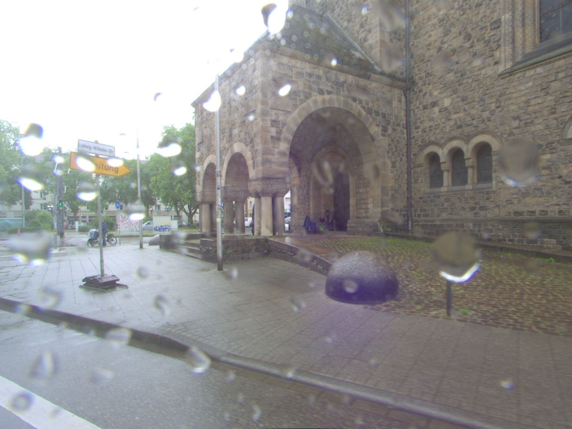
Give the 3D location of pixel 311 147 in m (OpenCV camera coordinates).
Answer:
(1.29, -3.24, 17.55)

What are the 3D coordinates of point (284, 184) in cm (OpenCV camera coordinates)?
(-4, -96, 1175)

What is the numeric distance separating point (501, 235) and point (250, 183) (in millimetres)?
8687

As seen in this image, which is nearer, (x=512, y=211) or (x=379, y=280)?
(x=379, y=280)

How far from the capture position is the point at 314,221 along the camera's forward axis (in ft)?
59.7

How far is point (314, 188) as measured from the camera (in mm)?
18382

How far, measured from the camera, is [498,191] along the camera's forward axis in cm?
1179

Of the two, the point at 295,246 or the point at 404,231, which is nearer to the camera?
the point at 295,246

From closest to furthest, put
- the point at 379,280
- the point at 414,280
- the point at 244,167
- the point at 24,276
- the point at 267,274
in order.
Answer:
the point at 379,280, the point at 414,280, the point at 267,274, the point at 24,276, the point at 244,167

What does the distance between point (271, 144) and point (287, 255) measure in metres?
3.67

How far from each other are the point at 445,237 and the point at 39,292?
1265 cm

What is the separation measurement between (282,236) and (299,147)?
26.1 ft

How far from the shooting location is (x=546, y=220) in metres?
10.4

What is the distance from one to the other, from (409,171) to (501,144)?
3.80 metres

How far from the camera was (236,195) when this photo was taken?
47.1 ft

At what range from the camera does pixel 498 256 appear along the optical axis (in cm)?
935

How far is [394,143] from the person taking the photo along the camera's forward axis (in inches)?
572

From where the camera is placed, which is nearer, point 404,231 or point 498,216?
point 498,216

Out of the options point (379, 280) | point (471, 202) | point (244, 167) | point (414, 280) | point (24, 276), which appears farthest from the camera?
point (244, 167)

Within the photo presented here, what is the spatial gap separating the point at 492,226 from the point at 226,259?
9009mm

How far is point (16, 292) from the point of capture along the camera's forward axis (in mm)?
7365

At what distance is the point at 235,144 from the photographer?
43.5 ft

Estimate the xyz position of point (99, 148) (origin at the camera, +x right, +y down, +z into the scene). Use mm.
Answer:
(-3898, -1333, 7583)
